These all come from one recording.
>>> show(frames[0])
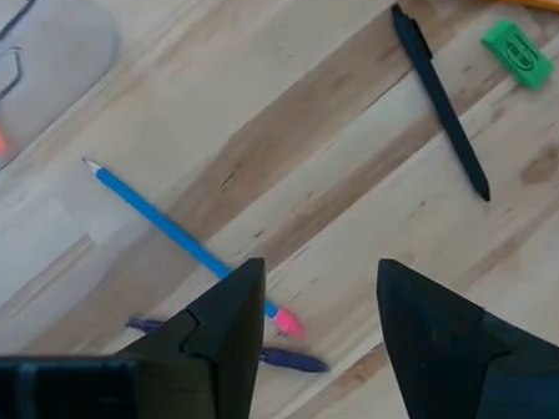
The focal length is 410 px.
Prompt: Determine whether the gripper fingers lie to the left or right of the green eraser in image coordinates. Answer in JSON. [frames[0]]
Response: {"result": "left"}

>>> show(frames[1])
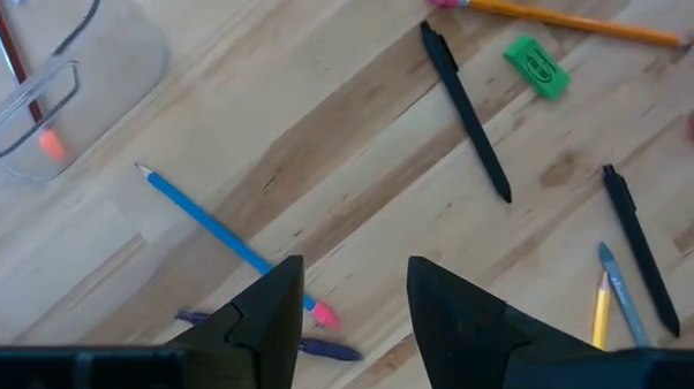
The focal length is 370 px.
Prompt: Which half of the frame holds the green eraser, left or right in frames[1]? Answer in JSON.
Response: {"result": "right"}

